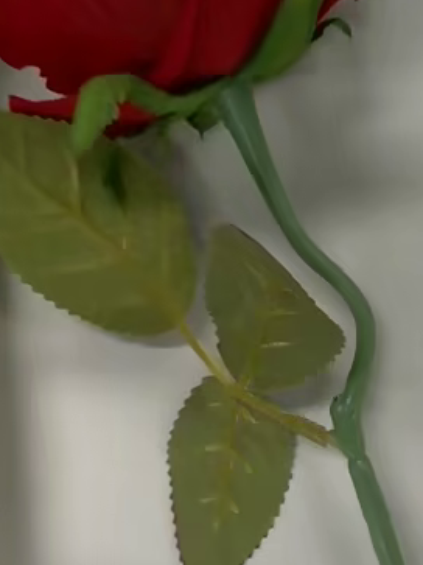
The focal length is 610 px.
Give me the range from the camera to pixel column 314, row 156. Answer in a sentence.
The depth is 16.0 centimetres.
Give me the range from the camera to pixel column 22, row 44. Answer in a sentence.
The depth is 11.5 centimetres.
Give me the range from the camera to pixel column 16, row 374. Answer in a sentence.
The depth is 17.2 centimetres.
Give me the range from the camera to pixel column 20, row 545. Answer in a sentence.
The depth is 17.1 centimetres.
Give me the range from the camera to pixel column 160, row 173. Answer in a sentence.
The depth is 16.6 centimetres.
